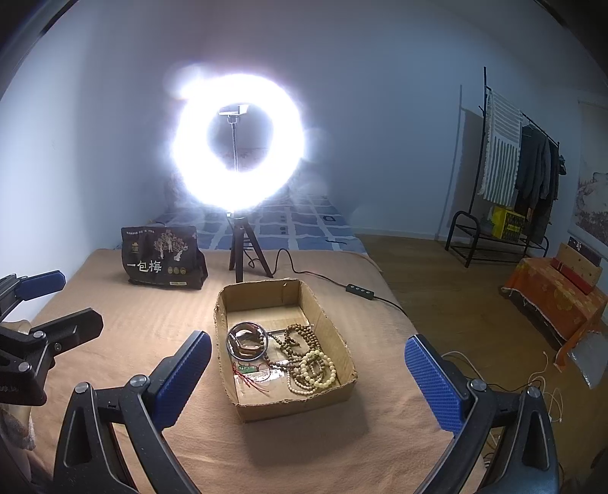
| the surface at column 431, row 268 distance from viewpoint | 1472 mm. |
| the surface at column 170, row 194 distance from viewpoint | 1131 mm. |
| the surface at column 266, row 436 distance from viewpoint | 245 mm. |
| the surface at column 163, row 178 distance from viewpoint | 1074 mm. |
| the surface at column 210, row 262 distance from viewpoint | 643 mm. |
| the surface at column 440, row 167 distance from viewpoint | 1675 mm. |
